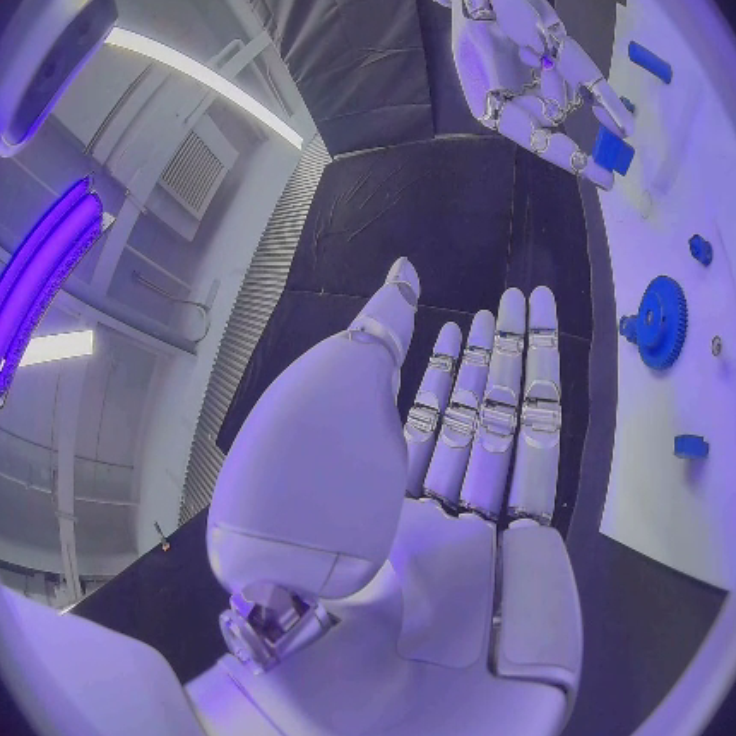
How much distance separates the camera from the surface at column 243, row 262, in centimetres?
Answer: 157.3 centimetres
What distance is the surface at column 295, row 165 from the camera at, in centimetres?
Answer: 160.5 centimetres
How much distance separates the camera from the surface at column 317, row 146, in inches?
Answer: 59.9 inches
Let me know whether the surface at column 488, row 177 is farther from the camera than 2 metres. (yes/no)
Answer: no
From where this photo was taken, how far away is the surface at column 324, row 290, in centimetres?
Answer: 102.1 centimetres
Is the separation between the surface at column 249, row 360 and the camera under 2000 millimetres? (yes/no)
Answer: yes
